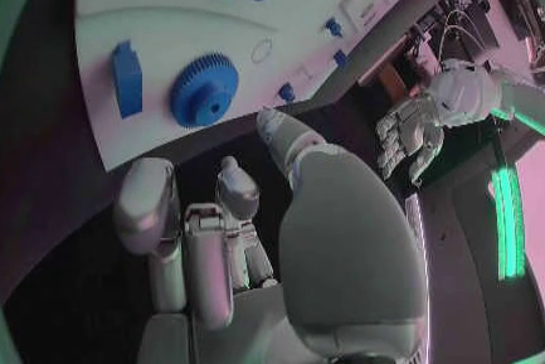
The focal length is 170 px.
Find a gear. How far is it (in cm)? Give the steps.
Position in the image: (205, 91)
Opposite edges: (181, 125), (226, 58)
Size in the image = √((226 - 181)² + (125 - 58)²) = 81 px
Real size ≈ 5.7 cm
Depth = focal length × real size / size in the image = 170 × 5.7 / 81 = 12.0 cm
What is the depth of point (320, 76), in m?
0.300
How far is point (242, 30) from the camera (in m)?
0.102
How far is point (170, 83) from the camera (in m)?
0.096
